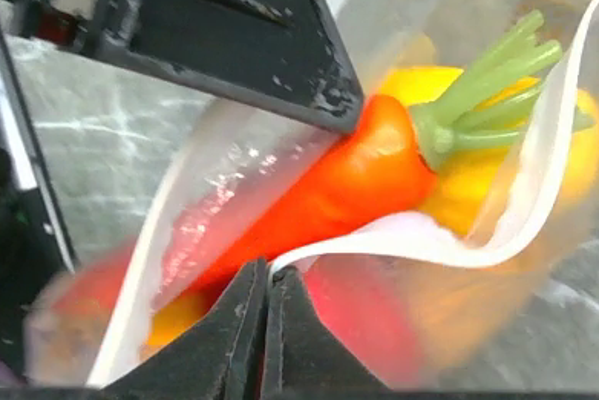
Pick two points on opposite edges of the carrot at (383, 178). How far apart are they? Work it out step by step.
Actual span ≈ 2.8 cm
Endpoints: (353, 132), (405, 210)
Apparent span = √((405 - 353)² + (210 - 132)²) = 94 px
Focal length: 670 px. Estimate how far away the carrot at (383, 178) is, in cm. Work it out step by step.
Distance from the camera = focal length · actual span / apparent span = 670 · 2.8 / 94 = 20.0 cm
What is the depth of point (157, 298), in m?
0.168
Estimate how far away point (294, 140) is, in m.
0.191
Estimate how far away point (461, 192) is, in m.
0.200
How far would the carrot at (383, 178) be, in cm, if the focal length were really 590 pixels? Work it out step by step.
Distance from the camera = focal length · actual span / apparent span = 590 · 2.8 / 94 = 17.6 cm
